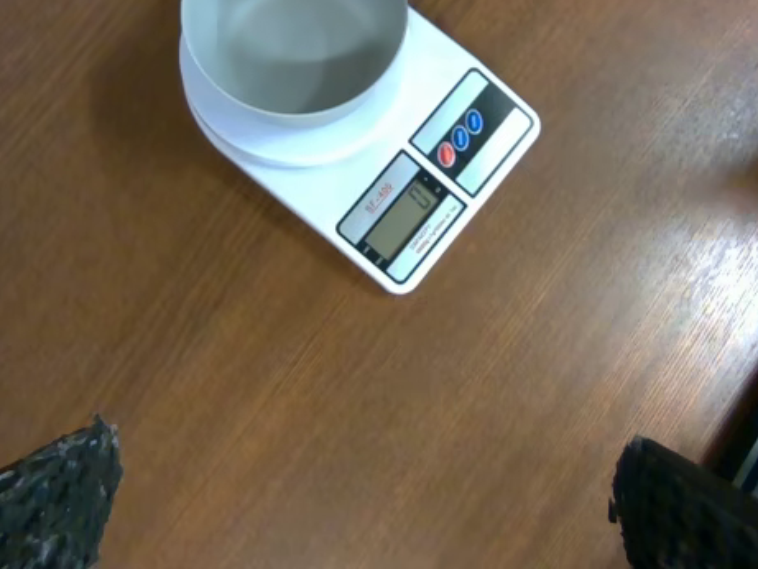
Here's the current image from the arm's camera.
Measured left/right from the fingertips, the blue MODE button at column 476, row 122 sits 0.065 m to the right.
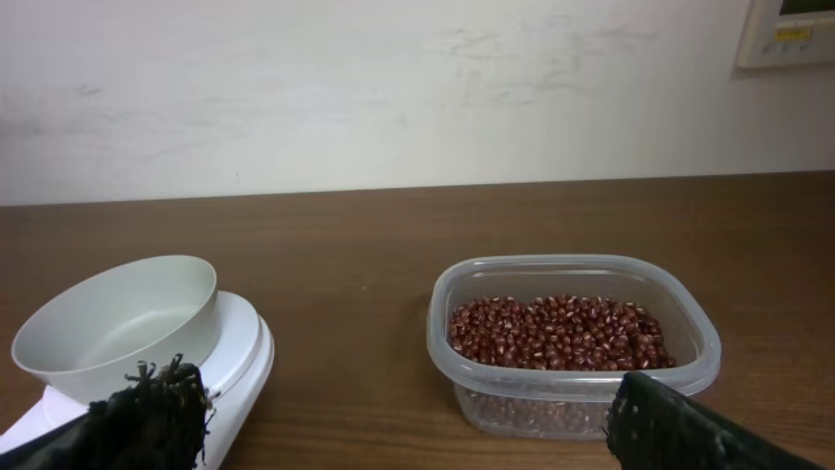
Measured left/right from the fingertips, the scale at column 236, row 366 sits 0.124 m to the left.
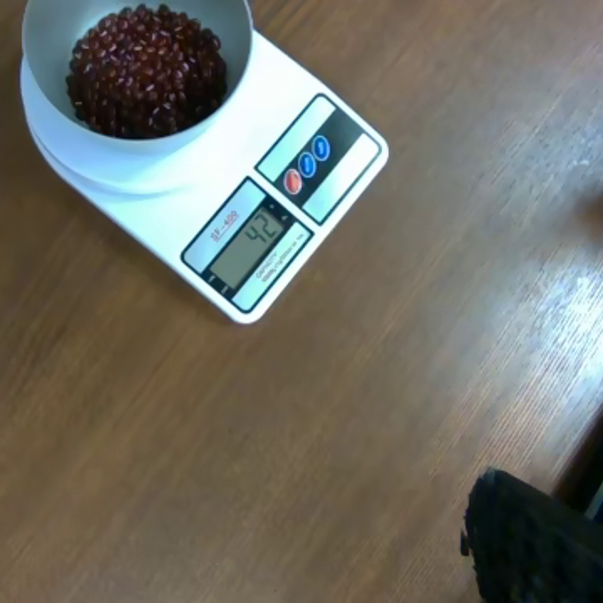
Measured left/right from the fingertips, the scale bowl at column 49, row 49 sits 0.097 m to the left.
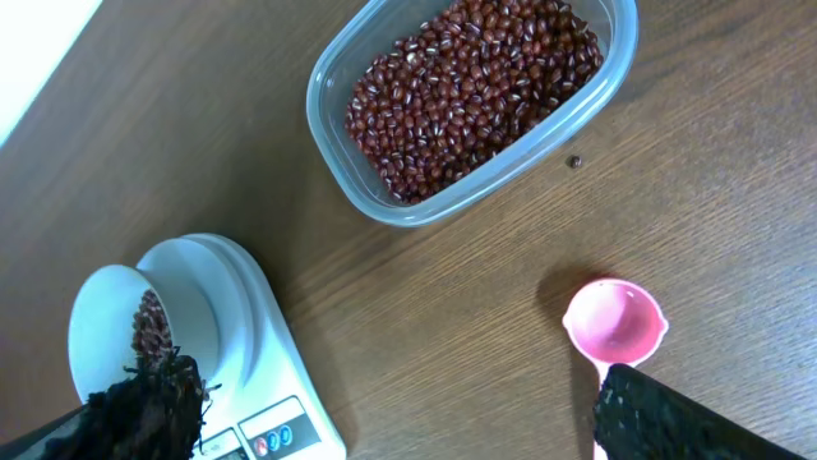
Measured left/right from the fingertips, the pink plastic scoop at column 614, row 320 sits 0.113 m to the right.
